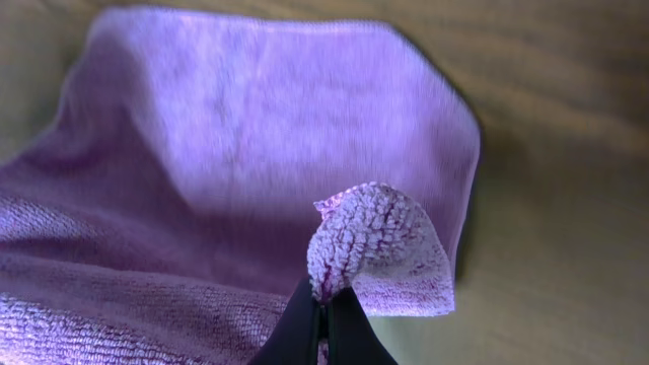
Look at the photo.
viewer distance to pixel 585,201	7 inches
pixel 154,156 or pixel 604,346 nearer camera	pixel 604,346
true distance pixel 235,225 to pixel 449,238	5 inches
depth to pixel 146,63	9 inches
pixel 235,225 distance to camera	8 inches
